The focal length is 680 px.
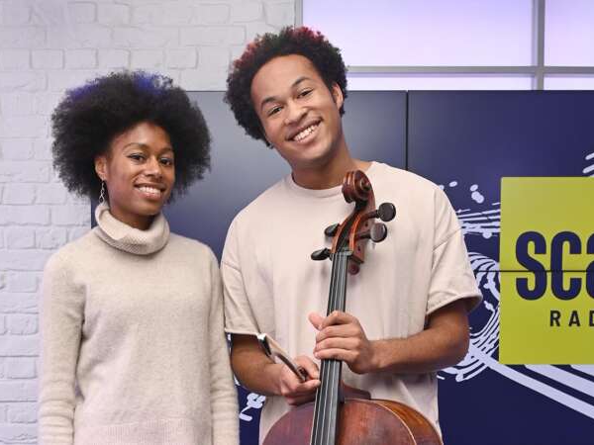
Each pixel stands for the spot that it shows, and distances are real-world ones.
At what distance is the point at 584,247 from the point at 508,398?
0.65m

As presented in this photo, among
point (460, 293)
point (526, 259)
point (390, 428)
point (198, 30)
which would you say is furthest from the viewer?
point (198, 30)

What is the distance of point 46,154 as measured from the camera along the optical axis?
3.16 m

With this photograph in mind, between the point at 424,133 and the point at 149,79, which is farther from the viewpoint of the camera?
the point at 424,133

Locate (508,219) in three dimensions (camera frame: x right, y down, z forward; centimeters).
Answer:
(82, -1, 267)

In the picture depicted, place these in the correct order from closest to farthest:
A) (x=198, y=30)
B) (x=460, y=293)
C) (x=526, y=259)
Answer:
(x=460, y=293), (x=526, y=259), (x=198, y=30)

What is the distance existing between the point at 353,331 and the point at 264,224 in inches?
14.8

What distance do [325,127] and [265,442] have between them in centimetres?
63

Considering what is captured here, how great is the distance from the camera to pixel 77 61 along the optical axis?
3.14m

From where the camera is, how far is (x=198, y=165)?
1.65m

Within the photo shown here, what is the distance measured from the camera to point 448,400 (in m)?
2.68

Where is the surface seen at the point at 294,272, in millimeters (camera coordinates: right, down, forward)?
(-5, 101, 1378)

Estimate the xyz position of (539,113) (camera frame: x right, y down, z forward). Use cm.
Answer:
(95, -43, 271)

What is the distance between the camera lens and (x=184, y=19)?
124 inches

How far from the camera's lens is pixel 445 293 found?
135cm

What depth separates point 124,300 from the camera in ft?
4.33

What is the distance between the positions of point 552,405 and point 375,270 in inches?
67.1

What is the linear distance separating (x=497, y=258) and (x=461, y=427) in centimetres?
67

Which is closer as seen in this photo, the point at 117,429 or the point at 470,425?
the point at 117,429

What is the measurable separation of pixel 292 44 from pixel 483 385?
1.74 m

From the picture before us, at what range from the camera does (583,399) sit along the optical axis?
2705mm

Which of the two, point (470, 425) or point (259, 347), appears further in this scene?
point (470, 425)

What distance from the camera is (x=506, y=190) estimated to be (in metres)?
2.69
